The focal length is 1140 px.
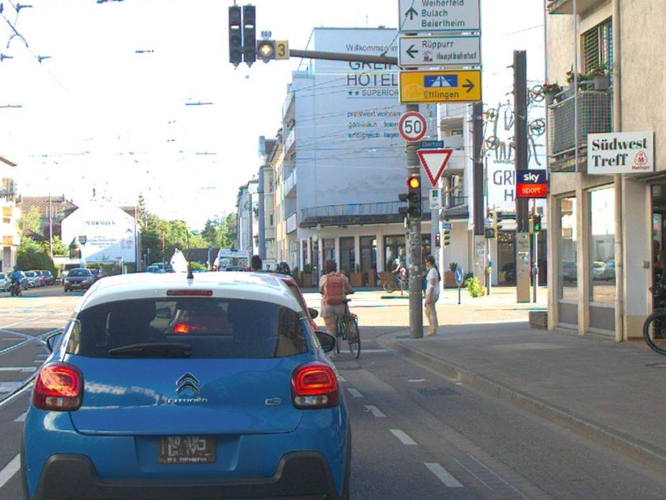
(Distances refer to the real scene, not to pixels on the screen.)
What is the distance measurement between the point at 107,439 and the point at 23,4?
45.9ft

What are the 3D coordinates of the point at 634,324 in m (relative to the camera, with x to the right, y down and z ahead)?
(4.99, 1.18, 18.98)

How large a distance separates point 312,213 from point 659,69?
57011 millimetres

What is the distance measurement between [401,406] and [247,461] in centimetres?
779

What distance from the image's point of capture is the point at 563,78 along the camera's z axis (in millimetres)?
22470

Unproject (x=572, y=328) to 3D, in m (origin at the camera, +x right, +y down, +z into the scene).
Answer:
(4.65, 1.44, 22.27)

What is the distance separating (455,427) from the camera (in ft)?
37.1

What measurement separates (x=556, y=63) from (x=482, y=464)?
49.2 feet

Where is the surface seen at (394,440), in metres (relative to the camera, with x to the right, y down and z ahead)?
(0.56, 1.65, 10.34)

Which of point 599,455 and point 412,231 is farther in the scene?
point 412,231

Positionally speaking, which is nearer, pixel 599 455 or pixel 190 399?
pixel 190 399

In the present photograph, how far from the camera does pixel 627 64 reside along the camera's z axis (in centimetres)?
1893

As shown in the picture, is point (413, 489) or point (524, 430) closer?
point (413, 489)

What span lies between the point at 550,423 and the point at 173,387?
6.44 metres

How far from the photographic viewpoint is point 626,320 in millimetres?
19052

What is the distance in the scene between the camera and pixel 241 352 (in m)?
5.58

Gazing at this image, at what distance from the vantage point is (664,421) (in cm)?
1020

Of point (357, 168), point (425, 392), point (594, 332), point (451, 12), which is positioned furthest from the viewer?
point (357, 168)

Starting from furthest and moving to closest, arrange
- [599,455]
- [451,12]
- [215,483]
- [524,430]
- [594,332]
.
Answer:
[451,12]
[594,332]
[524,430]
[599,455]
[215,483]

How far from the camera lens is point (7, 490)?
788 centimetres

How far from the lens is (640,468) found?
341 inches

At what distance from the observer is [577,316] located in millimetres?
22151

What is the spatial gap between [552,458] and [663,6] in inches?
400
